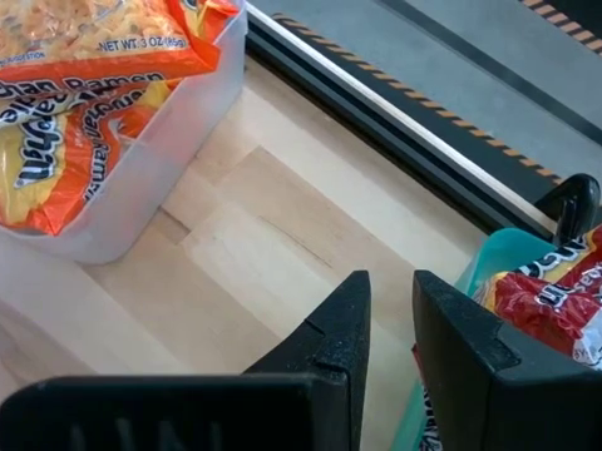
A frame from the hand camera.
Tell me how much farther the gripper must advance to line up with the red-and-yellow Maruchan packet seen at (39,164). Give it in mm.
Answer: ~89 millimeters.
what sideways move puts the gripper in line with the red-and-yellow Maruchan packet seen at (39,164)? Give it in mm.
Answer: Left by 160 millimeters.
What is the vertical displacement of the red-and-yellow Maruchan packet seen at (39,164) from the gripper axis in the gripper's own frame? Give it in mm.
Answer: Up by 16 millimeters.
